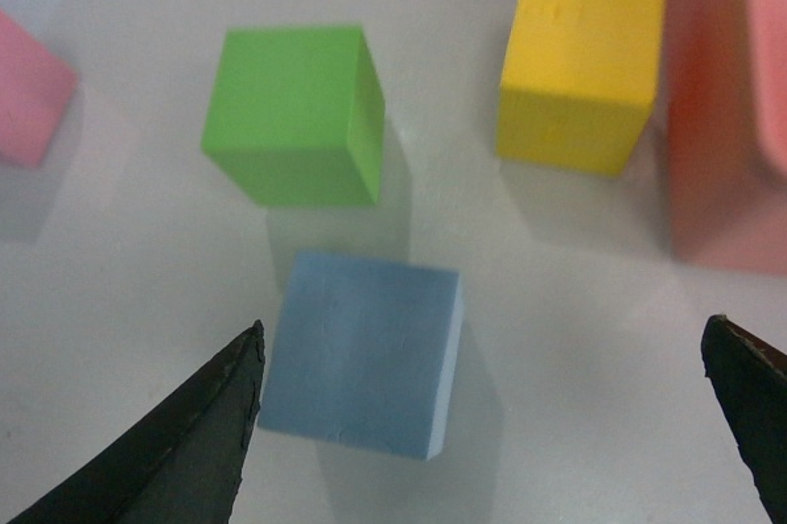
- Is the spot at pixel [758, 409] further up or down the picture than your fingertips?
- Down.
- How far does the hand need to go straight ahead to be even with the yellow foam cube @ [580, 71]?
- About 13.2 centimetres.
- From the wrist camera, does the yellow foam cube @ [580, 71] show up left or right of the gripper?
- Right.
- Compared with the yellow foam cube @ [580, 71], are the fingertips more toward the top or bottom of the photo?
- Bottom.
